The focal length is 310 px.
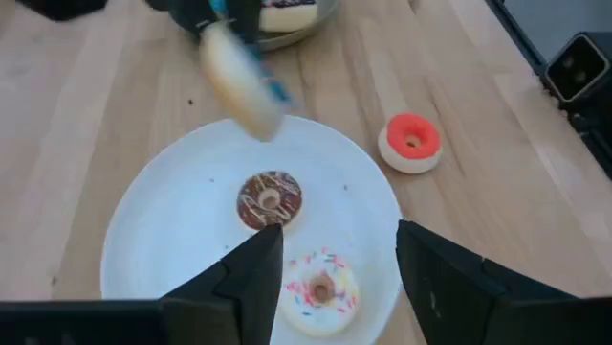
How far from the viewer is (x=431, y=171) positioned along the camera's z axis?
0.248 m

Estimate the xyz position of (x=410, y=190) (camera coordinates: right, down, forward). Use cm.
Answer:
(7.9, 1.1, 24.0)

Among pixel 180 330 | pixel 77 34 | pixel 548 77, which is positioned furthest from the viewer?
pixel 77 34

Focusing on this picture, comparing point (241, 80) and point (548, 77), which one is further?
point (548, 77)

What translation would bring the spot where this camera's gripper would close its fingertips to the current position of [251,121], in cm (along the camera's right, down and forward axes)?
(-3.1, -3.9, 0.5)

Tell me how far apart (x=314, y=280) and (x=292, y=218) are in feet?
0.145

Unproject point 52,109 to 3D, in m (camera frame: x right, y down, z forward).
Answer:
(-0.242, -0.062, 0.289)

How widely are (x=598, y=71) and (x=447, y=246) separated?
10.71 inches

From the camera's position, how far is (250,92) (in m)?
0.111

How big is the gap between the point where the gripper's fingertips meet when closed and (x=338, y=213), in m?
0.120

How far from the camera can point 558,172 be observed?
24.4 cm

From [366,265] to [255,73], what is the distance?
0.147m

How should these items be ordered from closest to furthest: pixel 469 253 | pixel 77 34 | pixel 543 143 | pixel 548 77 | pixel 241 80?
1. pixel 469 253
2. pixel 241 80
3. pixel 543 143
4. pixel 548 77
5. pixel 77 34

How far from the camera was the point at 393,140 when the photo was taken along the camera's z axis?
0.240m

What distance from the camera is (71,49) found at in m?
0.333

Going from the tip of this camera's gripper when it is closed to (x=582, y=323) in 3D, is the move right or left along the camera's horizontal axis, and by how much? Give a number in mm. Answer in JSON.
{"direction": "right", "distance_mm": 26}

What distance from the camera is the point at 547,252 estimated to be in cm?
21.3

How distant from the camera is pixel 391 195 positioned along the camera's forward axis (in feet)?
0.699

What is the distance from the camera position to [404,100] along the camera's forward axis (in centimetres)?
28.7

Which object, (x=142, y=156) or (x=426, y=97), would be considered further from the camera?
(x=426, y=97)

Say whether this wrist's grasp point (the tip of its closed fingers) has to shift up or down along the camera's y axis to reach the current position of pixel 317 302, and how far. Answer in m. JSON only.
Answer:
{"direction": "down", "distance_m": 0.055}

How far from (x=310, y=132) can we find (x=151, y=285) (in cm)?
15.7

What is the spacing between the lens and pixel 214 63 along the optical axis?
0.365ft

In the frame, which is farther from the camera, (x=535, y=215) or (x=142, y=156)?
(x=142, y=156)

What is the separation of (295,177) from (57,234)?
18.1 centimetres

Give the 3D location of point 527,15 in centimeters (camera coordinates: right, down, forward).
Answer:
(24.7, -18.0, 34.6)

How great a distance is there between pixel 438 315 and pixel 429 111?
0.235m
